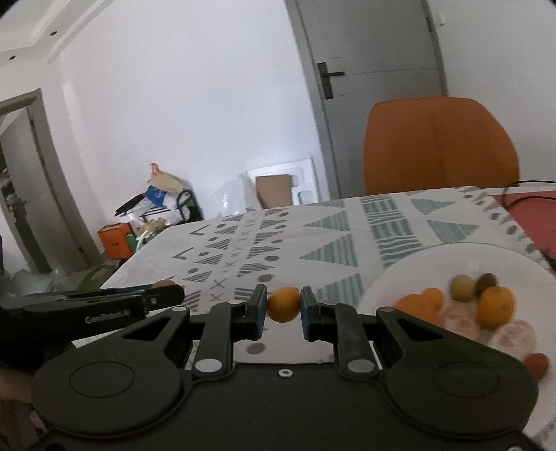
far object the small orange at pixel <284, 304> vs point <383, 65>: point <383, 65>
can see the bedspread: No
